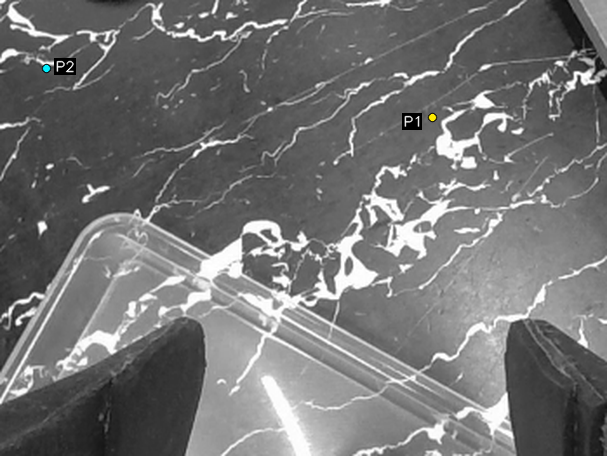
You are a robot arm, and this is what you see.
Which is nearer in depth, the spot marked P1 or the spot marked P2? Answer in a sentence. The spot marked P1 is nearer.
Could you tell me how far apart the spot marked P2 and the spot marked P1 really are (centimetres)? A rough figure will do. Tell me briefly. Close to 22 centimetres.
